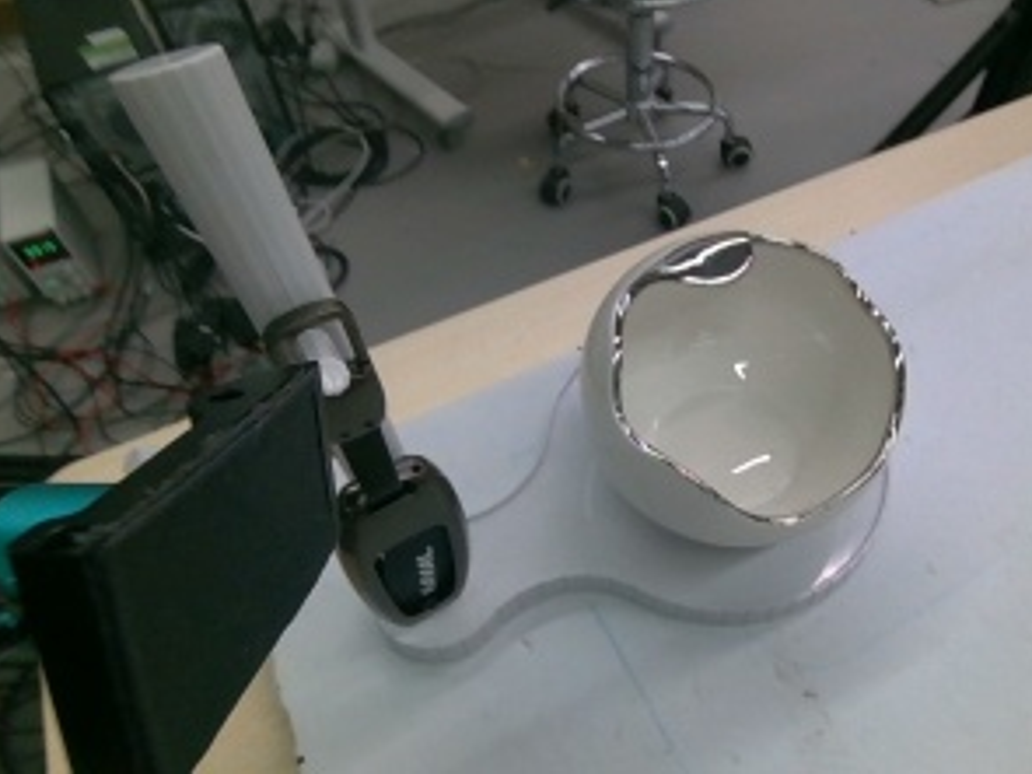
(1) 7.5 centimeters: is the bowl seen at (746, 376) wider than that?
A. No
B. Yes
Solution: B
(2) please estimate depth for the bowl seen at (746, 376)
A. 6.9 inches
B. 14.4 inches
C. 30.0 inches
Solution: B
